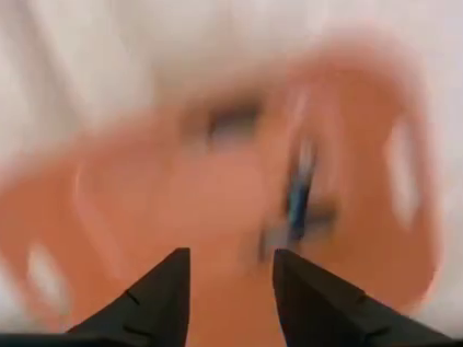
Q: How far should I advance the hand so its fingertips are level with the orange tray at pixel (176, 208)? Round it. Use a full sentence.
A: Ignoring sideways offset, the orange tray at pixel (176, 208) is ahead of the fingertips along the approach axis by 13 cm.
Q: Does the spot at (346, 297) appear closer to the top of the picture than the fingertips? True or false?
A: False.
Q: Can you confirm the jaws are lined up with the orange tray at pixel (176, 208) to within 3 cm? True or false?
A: False
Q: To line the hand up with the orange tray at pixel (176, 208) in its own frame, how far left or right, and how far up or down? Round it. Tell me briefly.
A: The gripper should go 3 cm left and 4 cm down.
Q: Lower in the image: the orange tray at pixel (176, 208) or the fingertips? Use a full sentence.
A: In the image, the fingertips appear lower than the orange tray at pixel (176, 208).
